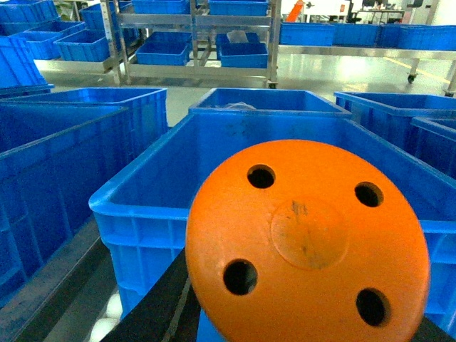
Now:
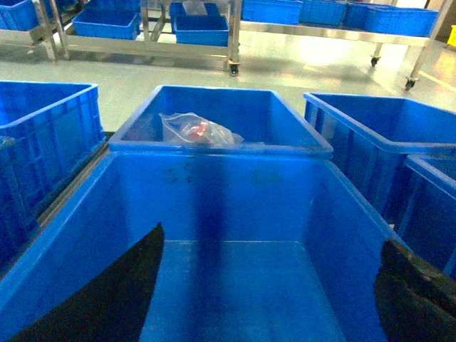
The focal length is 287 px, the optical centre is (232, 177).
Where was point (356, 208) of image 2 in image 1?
[363, 136]
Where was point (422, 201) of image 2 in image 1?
[424, 149]
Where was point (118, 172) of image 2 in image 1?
[196, 125]
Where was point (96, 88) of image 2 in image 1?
[165, 91]
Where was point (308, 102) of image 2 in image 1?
[338, 97]
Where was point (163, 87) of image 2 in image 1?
[217, 89]
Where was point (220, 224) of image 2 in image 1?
hidden
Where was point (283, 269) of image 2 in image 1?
hidden
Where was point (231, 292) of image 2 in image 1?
hidden
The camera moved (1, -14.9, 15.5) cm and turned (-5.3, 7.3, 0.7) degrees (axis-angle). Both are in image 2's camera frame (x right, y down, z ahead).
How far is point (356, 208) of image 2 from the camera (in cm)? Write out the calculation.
Same point in image 1: (363, 136)
Lens distortion: small
With the camera's turn undone = (363, 136) rotated by (5.3, -7.3, -0.7) degrees = (322, 110)
Disparity in y = 110 - 208 = -98 px
Pixels from centre = 110 - 177 = -67 px
Depth = (focal length · move down - pixels from centre · move ahead) / disparity = (287 · (-14.9) - (-67) · 15.5) / (-98) = (-4276.3 - (-1038.5)) / (-98) = -3237.8 / (-98) = 33.0 cm
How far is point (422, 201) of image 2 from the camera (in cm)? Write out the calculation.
Same point in image 1: (424, 149)
Lens distortion: small
With the camera's turn undone = (424, 149) rotated by (5.3, -7.3, -0.7) degrees = (377, 123)
Disparity in y = 123 - 201 = -78 px
Pixels from centre = 123 - 177 = -54 px
Depth = (focal length · move down - pixels from centre · move ahead) / disparity = (287 · (-14.9) - (-54) · 15.5) / (-78) = (-4276.3 - (-837)) / (-78) = -3439.3 / (-78) = 44.1 cm
